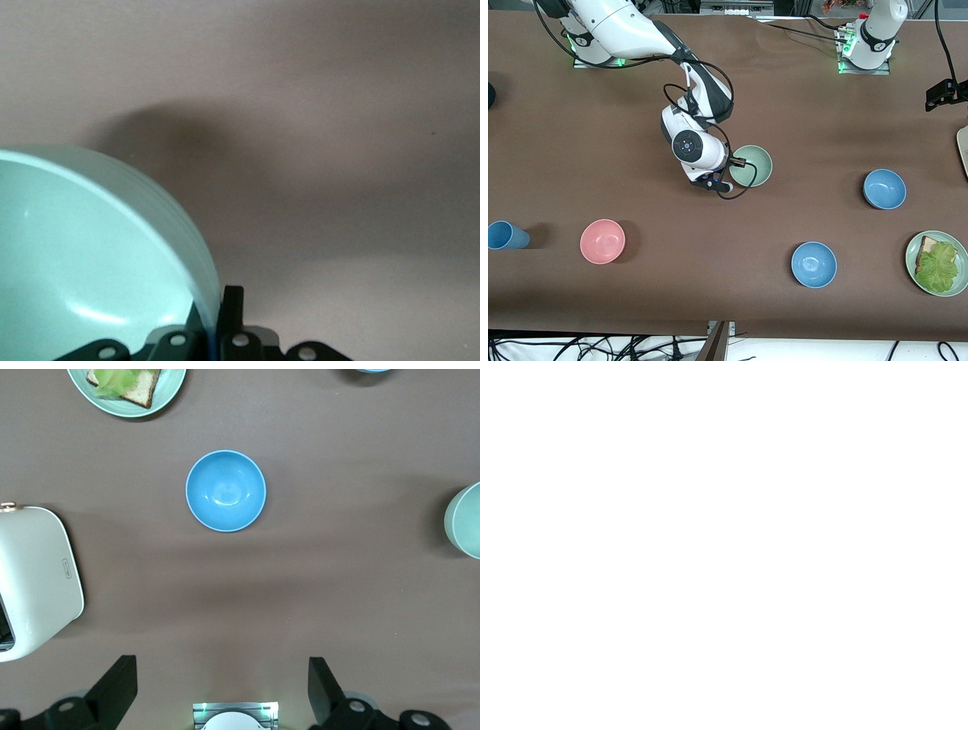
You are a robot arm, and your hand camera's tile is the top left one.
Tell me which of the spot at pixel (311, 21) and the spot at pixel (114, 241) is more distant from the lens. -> spot at pixel (114, 241)
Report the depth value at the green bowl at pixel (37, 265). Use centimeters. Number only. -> 17.9
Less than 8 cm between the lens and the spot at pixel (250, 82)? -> nope
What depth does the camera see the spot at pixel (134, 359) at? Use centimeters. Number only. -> 11.6
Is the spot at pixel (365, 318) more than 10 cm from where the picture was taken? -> yep
